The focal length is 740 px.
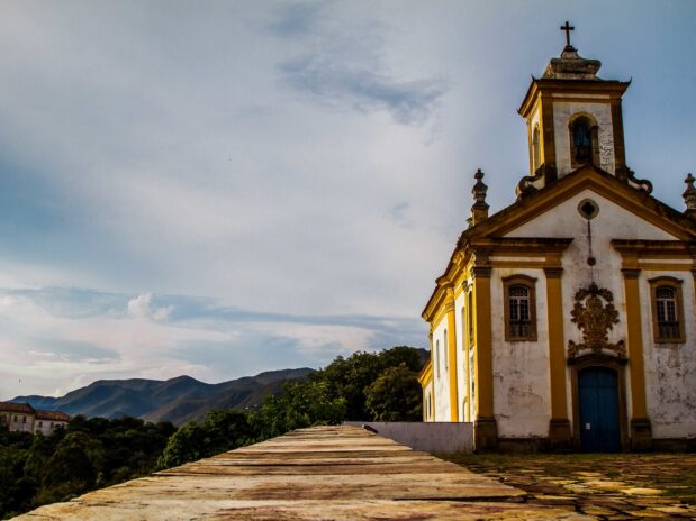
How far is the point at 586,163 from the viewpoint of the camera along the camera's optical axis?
21.5 meters

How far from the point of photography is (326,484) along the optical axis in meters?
2.34

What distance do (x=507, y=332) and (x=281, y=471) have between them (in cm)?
1744

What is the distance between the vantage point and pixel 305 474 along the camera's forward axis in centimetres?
278

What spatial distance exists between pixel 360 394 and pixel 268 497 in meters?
54.0

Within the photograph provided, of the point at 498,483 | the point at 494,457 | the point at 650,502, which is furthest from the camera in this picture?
the point at 494,457

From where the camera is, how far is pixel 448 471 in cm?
267

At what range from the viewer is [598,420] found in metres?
19.7

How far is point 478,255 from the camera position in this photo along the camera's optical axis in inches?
791

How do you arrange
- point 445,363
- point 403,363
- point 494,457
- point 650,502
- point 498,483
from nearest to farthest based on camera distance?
point 498,483, point 650,502, point 494,457, point 445,363, point 403,363

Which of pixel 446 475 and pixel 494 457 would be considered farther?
pixel 494 457

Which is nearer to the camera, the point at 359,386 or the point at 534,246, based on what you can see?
the point at 534,246

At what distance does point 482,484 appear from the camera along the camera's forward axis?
222 cm

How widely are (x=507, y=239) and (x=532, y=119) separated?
576cm

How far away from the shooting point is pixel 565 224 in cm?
2062

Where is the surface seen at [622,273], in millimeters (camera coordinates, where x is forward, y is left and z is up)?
(20307, -7499, -354)

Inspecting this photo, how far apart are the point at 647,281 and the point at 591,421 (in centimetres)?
416

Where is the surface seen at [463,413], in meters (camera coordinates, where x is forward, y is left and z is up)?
(22.42, -3.51, -4.65)

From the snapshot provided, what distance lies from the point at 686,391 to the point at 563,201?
6.04 meters

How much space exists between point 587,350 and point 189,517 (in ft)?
64.0

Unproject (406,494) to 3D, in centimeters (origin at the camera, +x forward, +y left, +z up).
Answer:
(201, -16, -64)

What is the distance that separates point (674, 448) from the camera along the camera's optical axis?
19.4 metres

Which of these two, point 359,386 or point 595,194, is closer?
point 595,194
